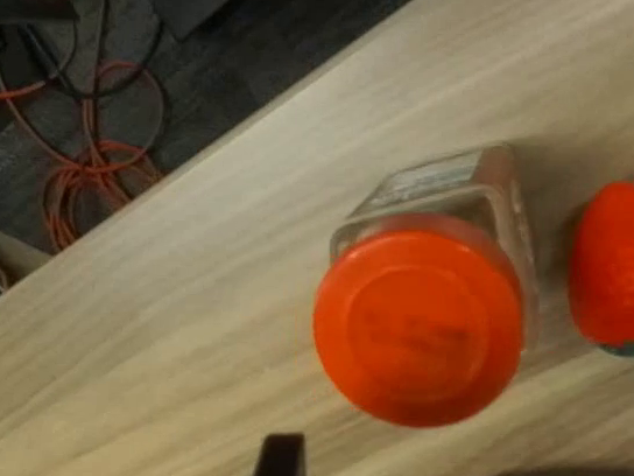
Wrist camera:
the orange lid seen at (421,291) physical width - 4.3 cm.
